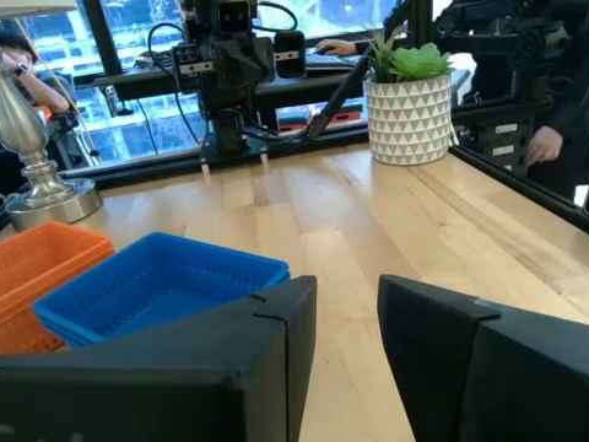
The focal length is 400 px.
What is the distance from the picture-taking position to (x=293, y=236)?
446 millimetres

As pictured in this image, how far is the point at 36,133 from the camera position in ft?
2.035

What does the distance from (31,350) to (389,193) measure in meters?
0.416

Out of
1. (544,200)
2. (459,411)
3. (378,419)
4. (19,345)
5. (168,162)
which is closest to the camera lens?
(459,411)

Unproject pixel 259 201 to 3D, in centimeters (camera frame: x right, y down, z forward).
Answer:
(-4.7, -2.6, 54.0)

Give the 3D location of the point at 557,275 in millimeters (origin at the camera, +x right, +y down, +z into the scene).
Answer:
(235, 49, 341)

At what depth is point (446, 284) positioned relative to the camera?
34.5cm

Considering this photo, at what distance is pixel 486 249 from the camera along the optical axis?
0.388 m

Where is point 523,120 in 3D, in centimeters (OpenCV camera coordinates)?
(48.5, -21.2, 81.6)

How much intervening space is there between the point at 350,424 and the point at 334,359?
52mm

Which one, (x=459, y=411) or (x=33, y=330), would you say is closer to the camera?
(x=459, y=411)

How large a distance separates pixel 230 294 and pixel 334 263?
10.7cm

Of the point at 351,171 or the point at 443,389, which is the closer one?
the point at 443,389

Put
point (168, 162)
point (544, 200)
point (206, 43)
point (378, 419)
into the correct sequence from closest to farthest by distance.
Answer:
point (378, 419)
point (544, 200)
point (206, 43)
point (168, 162)

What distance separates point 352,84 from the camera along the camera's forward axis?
73.6 cm

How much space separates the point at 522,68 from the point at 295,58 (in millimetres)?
489

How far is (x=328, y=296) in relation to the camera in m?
0.349

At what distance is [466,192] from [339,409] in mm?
355

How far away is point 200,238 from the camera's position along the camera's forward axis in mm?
482

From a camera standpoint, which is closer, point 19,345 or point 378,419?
point 378,419

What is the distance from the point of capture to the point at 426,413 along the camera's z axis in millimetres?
78

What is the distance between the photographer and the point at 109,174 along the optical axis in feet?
2.415

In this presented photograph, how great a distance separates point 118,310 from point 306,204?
25.4 cm
